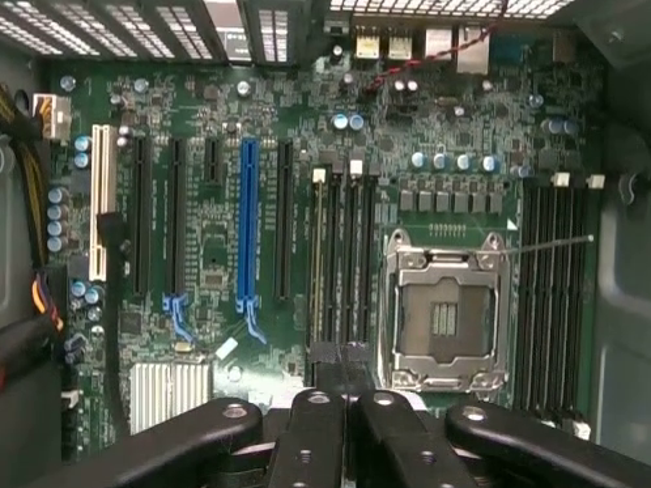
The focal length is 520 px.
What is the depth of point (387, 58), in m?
0.294
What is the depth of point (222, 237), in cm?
29.8
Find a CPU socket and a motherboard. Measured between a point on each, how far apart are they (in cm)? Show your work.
CPU socket: at (445, 298), depth ≈ 29.9 cm
Motherboard: at (305, 207), depth ≈ 29.8 cm
Gap in the image plane ≈ 9.7 cm
Depth gap = 29.9 − 29.8 = 0.1 cm
Distance = √(gap in the image plane² + depth gap²) = √(9.7² + 0.1²) = 9.7 cm
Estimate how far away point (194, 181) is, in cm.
29.7
